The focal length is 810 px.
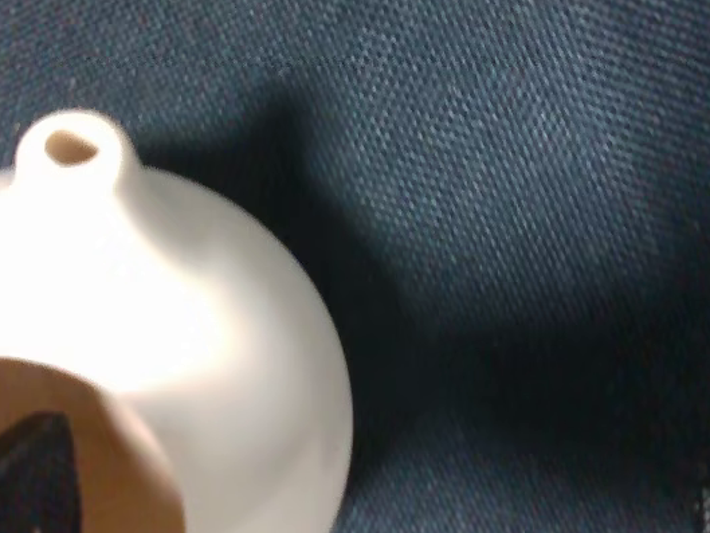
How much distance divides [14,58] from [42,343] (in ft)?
0.243

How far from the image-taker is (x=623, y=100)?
150 mm

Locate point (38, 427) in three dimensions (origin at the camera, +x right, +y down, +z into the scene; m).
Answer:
(-0.038, 0.020, 0.100)

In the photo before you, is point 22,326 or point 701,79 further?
point 701,79

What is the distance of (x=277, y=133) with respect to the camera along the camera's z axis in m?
0.157

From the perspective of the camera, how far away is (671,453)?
16.8 cm

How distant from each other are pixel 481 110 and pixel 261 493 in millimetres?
80

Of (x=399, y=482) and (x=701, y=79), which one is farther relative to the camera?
(x=399, y=482)

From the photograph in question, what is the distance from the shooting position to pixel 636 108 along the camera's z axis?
0.493 feet

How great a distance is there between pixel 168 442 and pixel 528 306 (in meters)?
0.080

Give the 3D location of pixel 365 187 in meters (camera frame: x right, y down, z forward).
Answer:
(0.002, -0.015, 0.159)

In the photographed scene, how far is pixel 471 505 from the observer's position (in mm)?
175

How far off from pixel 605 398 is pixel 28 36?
13.3cm

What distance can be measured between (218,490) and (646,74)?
0.103 m

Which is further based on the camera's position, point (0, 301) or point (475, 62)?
point (475, 62)

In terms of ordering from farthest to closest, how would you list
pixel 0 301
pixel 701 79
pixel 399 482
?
pixel 399 482 → pixel 701 79 → pixel 0 301

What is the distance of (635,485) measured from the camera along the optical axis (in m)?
0.170

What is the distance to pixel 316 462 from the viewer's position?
0.413ft

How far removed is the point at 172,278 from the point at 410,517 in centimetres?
9.1

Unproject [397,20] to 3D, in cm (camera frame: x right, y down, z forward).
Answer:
(0.8, -4.5, 15.0)

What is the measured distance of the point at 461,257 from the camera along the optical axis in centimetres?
16.1

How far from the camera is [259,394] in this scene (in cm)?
11.7

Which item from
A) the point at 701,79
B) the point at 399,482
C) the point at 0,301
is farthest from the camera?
the point at 399,482
